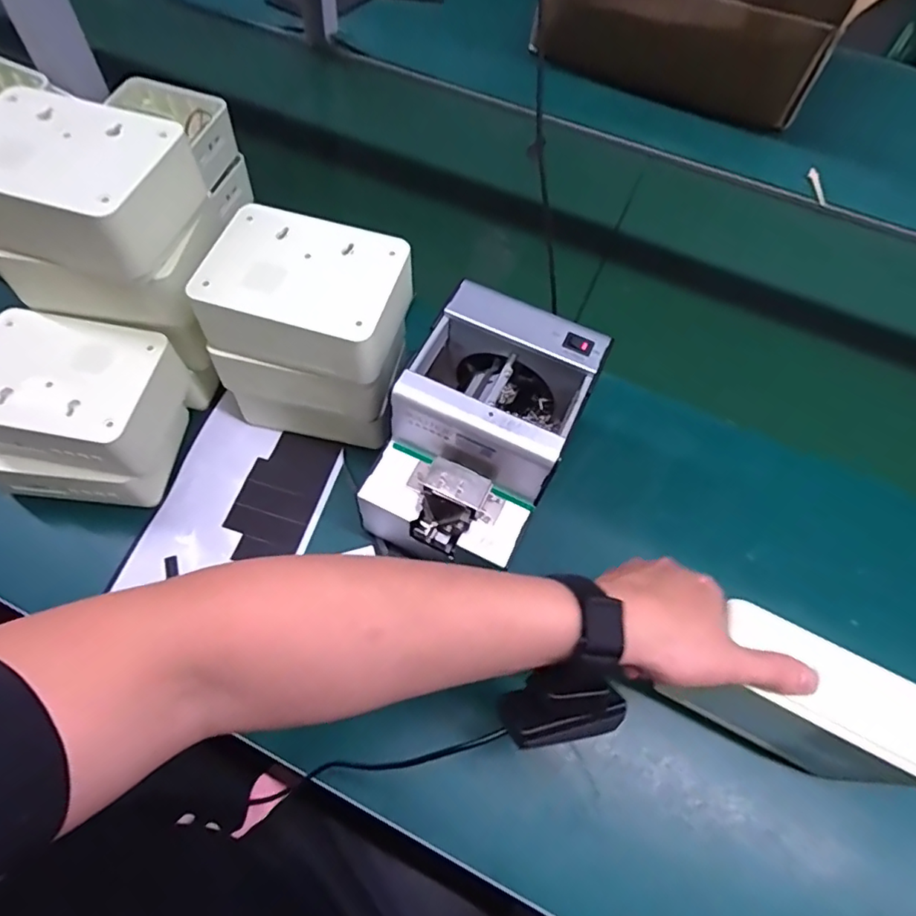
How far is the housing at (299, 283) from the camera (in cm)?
41.8
